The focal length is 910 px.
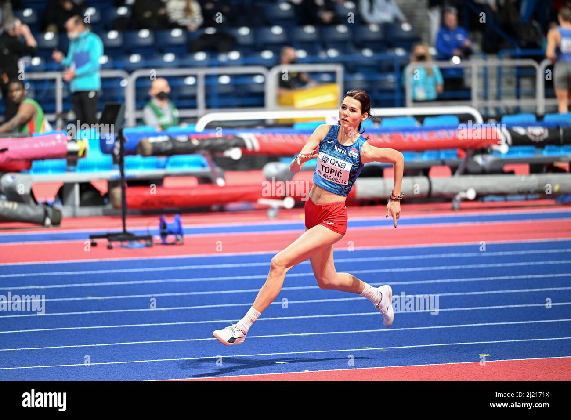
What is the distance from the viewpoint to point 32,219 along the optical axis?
12039 millimetres

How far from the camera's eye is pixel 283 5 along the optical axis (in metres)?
20.1

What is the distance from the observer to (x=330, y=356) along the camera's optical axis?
6.02 m

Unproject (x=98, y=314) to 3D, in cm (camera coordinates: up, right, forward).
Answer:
(-85, -151, 735)

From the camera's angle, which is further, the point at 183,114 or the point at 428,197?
the point at 183,114

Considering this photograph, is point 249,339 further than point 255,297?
No

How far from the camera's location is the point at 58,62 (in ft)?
56.4

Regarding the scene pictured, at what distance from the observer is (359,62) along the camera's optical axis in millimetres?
19359

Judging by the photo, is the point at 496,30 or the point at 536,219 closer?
the point at 536,219

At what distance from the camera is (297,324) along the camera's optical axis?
278 inches

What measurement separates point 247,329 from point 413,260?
4.46 m

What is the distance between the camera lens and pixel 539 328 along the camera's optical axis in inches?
269

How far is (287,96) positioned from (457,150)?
337 centimetres

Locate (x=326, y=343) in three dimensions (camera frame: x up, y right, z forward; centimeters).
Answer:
(-95, 29, 643)

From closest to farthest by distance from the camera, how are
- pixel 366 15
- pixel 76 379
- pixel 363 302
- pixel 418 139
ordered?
pixel 76 379 → pixel 363 302 → pixel 418 139 → pixel 366 15

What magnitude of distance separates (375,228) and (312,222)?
20.5 ft

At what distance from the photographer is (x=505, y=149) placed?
45.8 ft

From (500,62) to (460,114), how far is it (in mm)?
1443

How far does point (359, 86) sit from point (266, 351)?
524 inches

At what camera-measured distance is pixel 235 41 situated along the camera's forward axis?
1906cm

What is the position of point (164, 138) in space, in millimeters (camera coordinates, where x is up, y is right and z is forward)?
(1009, -1701, 12742)

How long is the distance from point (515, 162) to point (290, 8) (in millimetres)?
7636

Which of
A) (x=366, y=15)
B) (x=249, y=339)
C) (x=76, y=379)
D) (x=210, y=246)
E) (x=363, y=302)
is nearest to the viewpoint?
(x=76, y=379)
